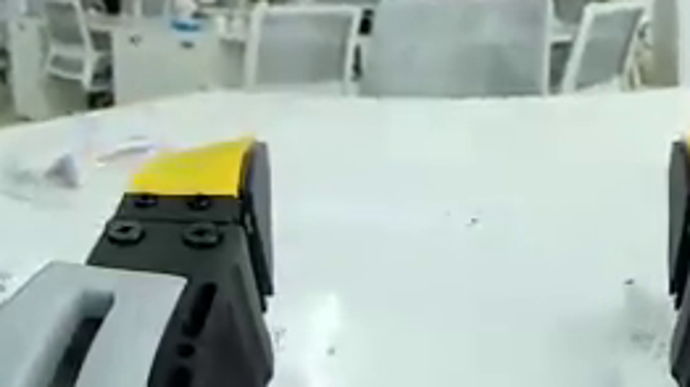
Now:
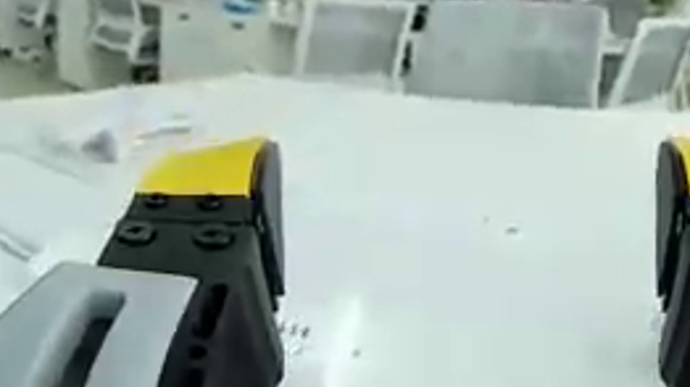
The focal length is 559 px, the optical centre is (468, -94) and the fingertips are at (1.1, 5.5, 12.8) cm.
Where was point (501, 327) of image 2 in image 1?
[477, 315]
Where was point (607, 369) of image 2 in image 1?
[584, 346]
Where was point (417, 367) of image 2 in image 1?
[397, 360]
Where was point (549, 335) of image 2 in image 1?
[525, 318]
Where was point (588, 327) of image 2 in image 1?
[563, 309]
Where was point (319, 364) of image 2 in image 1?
[297, 364]
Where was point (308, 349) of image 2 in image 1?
[283, 350]
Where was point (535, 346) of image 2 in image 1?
[513, 330]
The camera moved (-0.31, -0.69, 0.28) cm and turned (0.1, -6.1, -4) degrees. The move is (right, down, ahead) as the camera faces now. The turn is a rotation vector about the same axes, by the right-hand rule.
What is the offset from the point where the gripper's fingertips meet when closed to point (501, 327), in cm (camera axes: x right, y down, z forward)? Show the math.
Same point in image 1: (477, 315)
Lens distortion: too large to triangulate
Depth: about 27.5 cm
Right of the camera: about 2.1 cm
Down from the camera: about 26.4 cm
Offset = (right, down, depth) - fingertips = (2.1, 26.4, 27.5) - (1.1, 5.5, 12.8) = (1.0, 20.9, 14.7) cm
Is that point where the fingertips would close? no
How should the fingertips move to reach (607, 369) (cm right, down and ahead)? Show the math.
Same point in image 1: (584, 346)
Lens distortion: too large to triangulate
Depth: about 22.3 cm
Right of the camera: about 7.7 cm
Down from the camera: about 25.9 cm
Offset = (right, down, depth) - fingertips = (7.7, 25.9, 22.3) - (1.1, 5.5, 12.8) = (6.6, 20.4, 9.5) cm
Is that point where the fingertips would close? no
